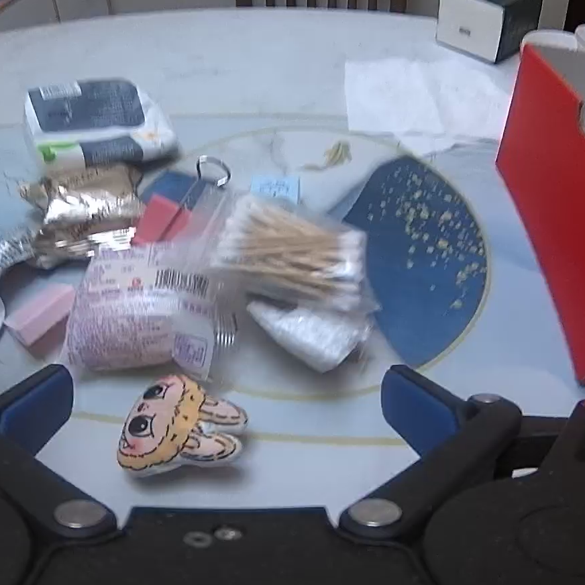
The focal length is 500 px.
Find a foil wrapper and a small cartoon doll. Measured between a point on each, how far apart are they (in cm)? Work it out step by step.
Foil wrapper: at (92, 208), depth ~ 30.7 cm
Small cartoon doll: at (174, 426), depth ~ 20.4 cm
Difference in the image plane ~ 12.0 cm
Depth difference = 30.7 - 20.4 = 10.3 cm
Total distance = sqrt(difference in the image plane**2 + depth difference**2) = sqrt(12.0**2 + 10.3**2) = 15.8 cm
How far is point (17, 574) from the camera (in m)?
0.043
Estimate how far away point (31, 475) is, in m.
0.063
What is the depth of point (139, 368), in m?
0.259
